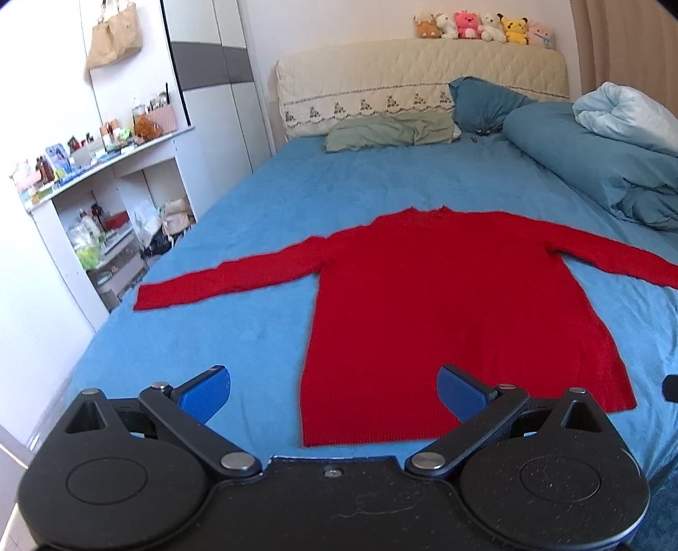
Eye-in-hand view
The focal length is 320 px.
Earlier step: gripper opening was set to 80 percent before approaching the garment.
Please tell me the depth of point [418, 382] as seen from the camera.

Roughly 13.3 in.

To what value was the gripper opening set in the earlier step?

It was set to 80 percent.

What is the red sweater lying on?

It is lying on the blue sheet that covers the bed.

So how far away from us is the blue bed sheet at [233, 341] in this picture?

Roughly 17.6 in.

Which is closer to the camera if you compare the red long-sleeved sweater at [441, 306] and the padded headboard at [419, 82]?

It looks like the red long-sleeved sweater is nearer.

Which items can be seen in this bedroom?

There is a bed with blue bedding, a red sweater, pillows, a cream headboard, plush toys, a cluttered white dressing table, a hanging tan bag and a black gripper.

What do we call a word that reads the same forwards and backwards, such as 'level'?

It is called a palindrome.

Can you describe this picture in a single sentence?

A black gripper with blue pads reaches toward a red sweater spread out on a blue-covered bed, with a cluttered white dressing table to the left and plush toys along the top of the headboard.

Estimate the camera's range to point [436, 157].

It's about 44.7 in away.

